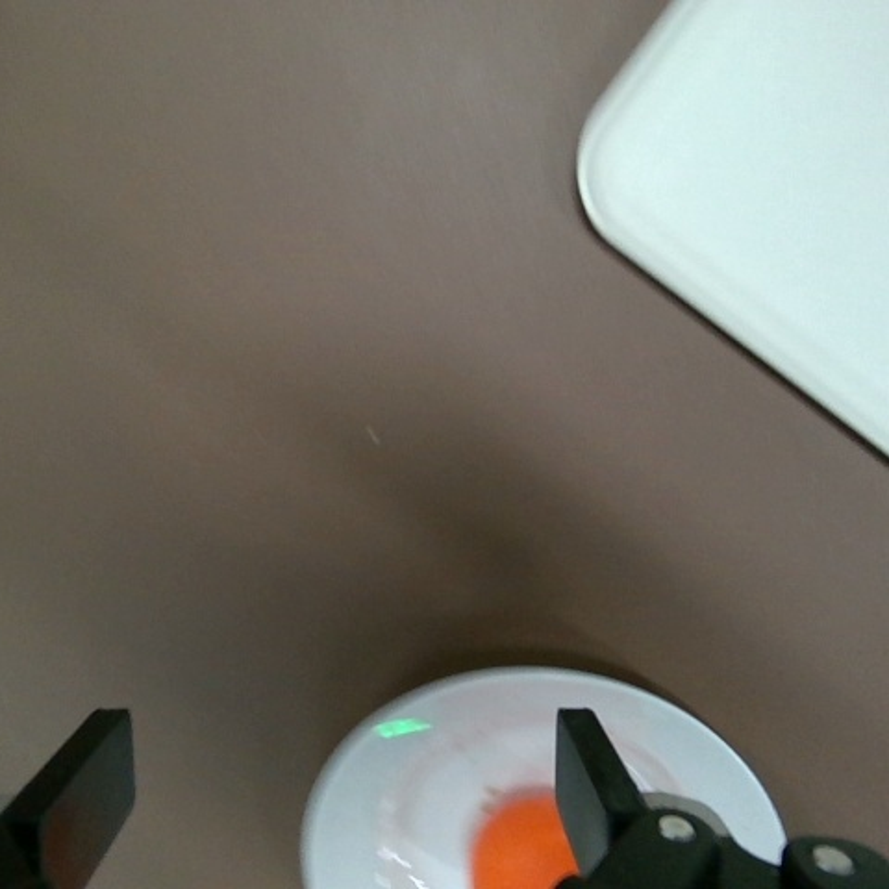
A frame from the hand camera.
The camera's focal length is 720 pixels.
* **the plate @ x=412, y=778 lateral side relative to the gripper:** Right
* **planar gripper move to the orange @ x=521, y=847:** Right 7.7 centimetres, down 15.7 centimetres
* **gripper advance to level with the orange @ x=521, y=847:** 18.8 centimetres
